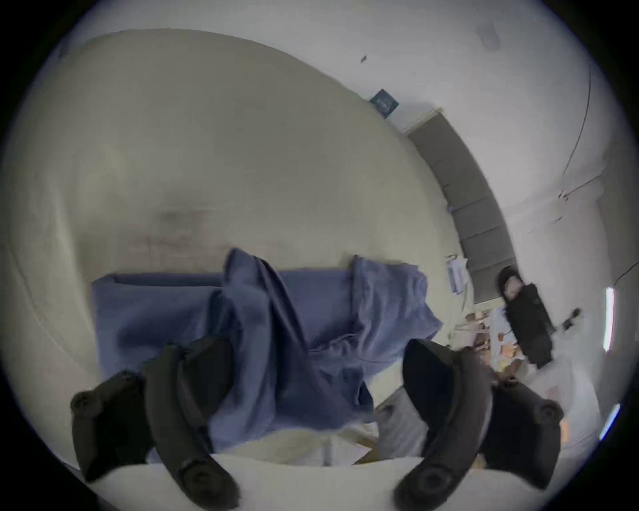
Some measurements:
**Question:** In the actual world, pixel <353, 103> is how far from pixel <289, 97>?
a. 22.5 centimeters b. 42.7 centimeters
**Answer:** b

**Question:** In the actual world, pixel <404, 197> is how far from pixel <216, 168>?
a. 14.1 centimeters b. 25.9 centimeters c. 7.7 centimeters d. 47.5 centimeters
**Answer:** d

**Question:** What's the distance from my viewpoint to pixel <289, 97>?
a. 30.5 centimeters b. 59.2 centimeters
**Answer:** a

**Question:** how much further is pixel <353, 103> than pixel <216, 168> from the cam
a. 40.8 centimeters b. 18.9 centimeters
**Answer:** a

**Question:** How far away from the viewer does pixel <180, 136> sit?
a. 14.5 centimeters b. 8.9 centimeters c. 38.4 centimeters d. 23.6 centimeters
**Answer:** a

